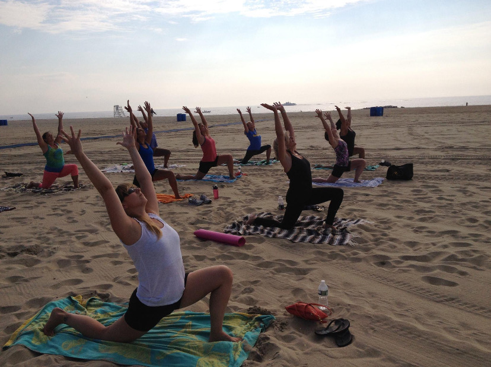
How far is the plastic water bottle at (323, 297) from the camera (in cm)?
393.4
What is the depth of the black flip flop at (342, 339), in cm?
338.3
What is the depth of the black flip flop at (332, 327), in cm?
352.5
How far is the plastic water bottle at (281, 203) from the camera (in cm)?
759.4
